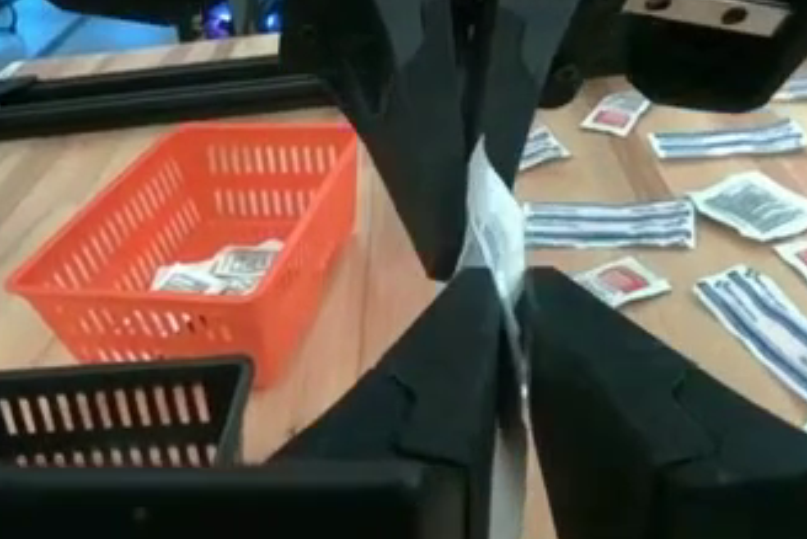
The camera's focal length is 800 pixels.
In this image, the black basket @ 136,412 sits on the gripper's left.
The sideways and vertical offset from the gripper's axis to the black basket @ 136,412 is 11.6cm left and 11.8cm down.
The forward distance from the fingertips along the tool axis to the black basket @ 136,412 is 13.4cm.
